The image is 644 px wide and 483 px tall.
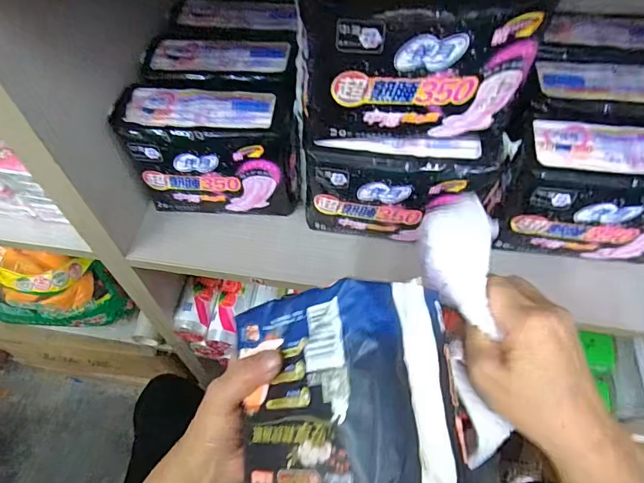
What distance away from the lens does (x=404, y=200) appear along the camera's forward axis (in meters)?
0.403

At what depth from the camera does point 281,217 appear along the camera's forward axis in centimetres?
48.9

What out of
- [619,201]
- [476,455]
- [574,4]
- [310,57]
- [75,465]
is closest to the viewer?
[476,455]

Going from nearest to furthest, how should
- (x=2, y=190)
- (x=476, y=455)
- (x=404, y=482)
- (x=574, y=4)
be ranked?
(x=404, y=482), (x=476, y=455), (x=2, y=190), (x=574, y=4)

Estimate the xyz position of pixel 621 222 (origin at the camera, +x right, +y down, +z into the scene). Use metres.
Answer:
(0.256, -0.015, 0.397)

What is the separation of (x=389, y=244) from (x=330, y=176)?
0.107 m

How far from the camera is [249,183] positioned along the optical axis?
0.436 m

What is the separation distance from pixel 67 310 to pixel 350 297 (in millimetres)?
589

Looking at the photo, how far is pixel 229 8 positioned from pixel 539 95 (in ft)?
1.051

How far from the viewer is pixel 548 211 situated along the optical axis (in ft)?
1.299

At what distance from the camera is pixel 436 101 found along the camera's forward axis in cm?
33.2

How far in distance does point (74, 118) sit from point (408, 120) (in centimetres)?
27.7

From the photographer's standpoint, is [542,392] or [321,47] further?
[321,47]

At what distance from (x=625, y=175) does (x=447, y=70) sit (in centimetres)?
17.3

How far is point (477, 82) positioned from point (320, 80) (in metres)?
0.112

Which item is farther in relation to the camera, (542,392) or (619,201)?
(619,201)

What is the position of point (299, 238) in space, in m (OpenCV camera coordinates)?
(-0.027, -0.003, 0.486)

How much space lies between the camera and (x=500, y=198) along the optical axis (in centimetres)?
43.0

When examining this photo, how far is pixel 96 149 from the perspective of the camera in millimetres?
384

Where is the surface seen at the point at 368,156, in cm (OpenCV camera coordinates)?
(3.9, -7.3, 38.2)

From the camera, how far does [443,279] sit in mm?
300

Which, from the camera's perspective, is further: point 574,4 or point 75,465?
point 75,465

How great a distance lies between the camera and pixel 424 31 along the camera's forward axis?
0.946 feet
